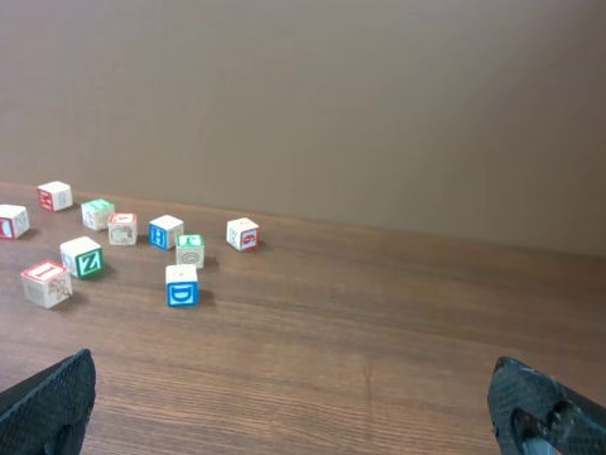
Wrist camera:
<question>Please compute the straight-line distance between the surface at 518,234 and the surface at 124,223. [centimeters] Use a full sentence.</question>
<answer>The straight-line distance between the surface at 518,234 and the surface at 124,223 is 56.1 centimeters.</answer>
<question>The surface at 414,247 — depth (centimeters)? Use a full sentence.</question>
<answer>The surface at 414,247 is at a depth of 57.8 centimeters.</answer>
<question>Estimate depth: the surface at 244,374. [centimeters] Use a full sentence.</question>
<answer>The surface at 244,374 appears at a camera distance of 33.2 centimeters.</answer>
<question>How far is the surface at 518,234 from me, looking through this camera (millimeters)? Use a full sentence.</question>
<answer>The z-distance from the camera to the surface at 518,234 is 629 millimeters.</answer>
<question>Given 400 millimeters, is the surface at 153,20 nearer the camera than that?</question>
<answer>No</answer>
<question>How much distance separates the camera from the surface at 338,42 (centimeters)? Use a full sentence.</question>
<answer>In this image, the depth of the surface at 338,42 is roughly 52.4 centimeters.</answer>
